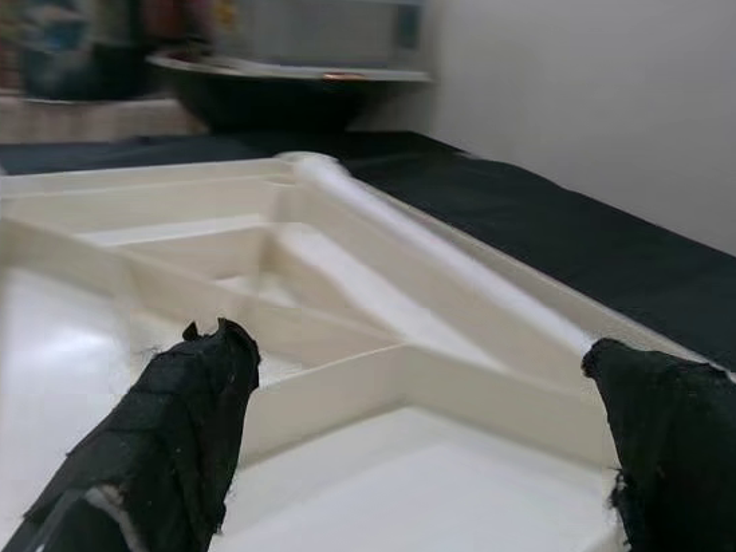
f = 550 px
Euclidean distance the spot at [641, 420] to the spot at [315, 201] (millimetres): 421
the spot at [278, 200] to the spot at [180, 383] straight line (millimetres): 425
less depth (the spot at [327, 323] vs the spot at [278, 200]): spot at [327, 323]
